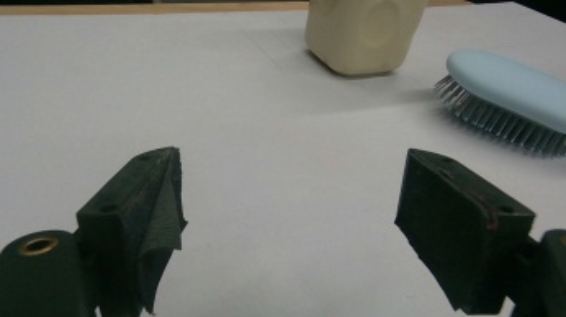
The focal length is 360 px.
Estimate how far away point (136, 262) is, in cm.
7.8
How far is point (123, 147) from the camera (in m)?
0.216
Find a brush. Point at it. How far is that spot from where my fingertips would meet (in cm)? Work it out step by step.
Where the fingertips would meet: pixel (289, 181), depth ≈ 10.8 cm
Brush: pixel (519, 105), depth ≈ 24.7 cm
Ahead = object depth − fingertip depth = 24.7 − 10.8 = 13.9 cm
Right of the fingertips ≈ 16.8 cm
Down from the fingertips ≈ -5.9 cm
Distance = √(ahead² + right² + down²) = √(13.9² + 16.8² + (-5.9)²) = 22.6 cm
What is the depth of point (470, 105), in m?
0.278
